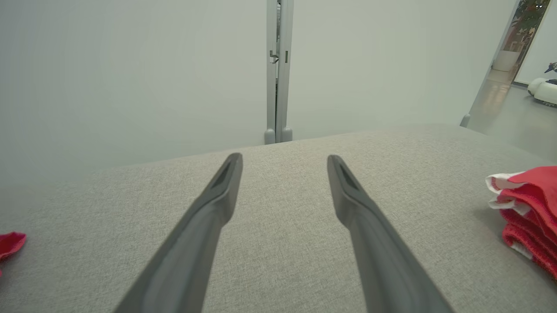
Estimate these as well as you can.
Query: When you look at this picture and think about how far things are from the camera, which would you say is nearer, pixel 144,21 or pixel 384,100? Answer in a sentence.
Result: The nearer one is pixel 144,21.
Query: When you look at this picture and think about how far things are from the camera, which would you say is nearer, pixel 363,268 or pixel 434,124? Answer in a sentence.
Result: The nearer one is pixel 363,268.
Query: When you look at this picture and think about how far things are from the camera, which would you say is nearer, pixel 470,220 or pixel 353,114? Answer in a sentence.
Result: The nearer one is pixel 470,220.
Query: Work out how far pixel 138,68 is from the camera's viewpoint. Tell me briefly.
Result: 546 mm.
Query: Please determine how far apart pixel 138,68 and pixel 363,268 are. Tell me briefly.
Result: ~667 mm
